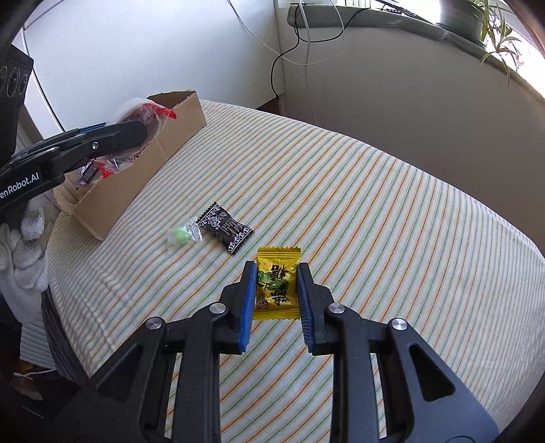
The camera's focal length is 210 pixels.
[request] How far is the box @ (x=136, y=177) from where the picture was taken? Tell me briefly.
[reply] The range from the camera to the box @ (x=136, y=177) is 22.4 cm.
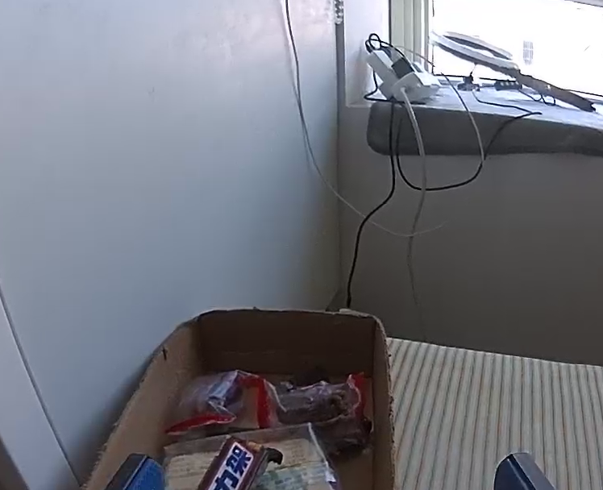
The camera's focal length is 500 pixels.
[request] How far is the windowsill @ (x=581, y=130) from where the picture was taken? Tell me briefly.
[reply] The range from the camera to the windowsill @ (x=581, y=130) is 62.8 cm.
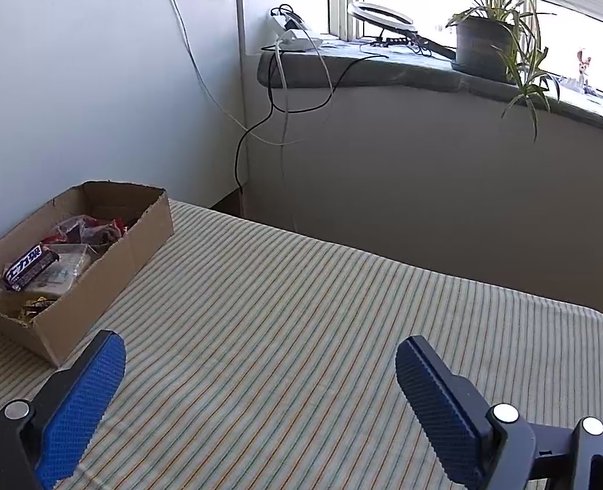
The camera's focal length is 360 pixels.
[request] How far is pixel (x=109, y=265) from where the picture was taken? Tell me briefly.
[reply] The range from the camera to pixel (x=109, y=265) is 32.1 cm.
